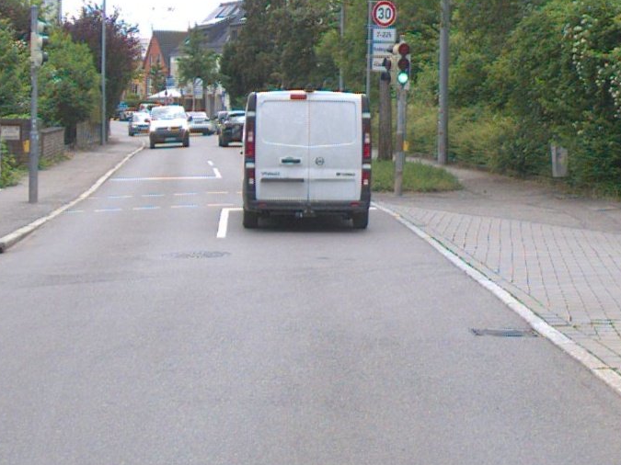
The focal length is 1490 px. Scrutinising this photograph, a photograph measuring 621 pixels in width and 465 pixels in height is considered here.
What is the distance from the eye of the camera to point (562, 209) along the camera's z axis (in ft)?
88.2

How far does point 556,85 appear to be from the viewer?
101 ft

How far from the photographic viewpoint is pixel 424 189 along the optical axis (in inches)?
1281

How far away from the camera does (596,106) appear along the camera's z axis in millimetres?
29843

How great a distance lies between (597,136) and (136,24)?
159 ft

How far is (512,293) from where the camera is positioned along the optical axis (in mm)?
13822

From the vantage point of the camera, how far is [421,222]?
23086 mm

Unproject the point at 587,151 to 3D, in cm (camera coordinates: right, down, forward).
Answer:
(559, -155, 2972)

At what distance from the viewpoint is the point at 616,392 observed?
29.0ft

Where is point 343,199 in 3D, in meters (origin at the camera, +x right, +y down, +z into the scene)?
(0.46, -0.43, 20.72)

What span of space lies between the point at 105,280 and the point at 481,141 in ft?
87.5

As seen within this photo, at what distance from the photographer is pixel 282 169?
67.8 ft

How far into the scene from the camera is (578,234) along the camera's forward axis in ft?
72.9

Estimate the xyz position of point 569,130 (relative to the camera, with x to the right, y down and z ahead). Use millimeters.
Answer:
(5499, -2053, 31276)

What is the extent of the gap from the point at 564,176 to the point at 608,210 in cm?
601

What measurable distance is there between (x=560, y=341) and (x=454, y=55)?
41545 mm

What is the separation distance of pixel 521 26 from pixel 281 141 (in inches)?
480

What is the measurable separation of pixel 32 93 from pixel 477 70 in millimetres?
13750
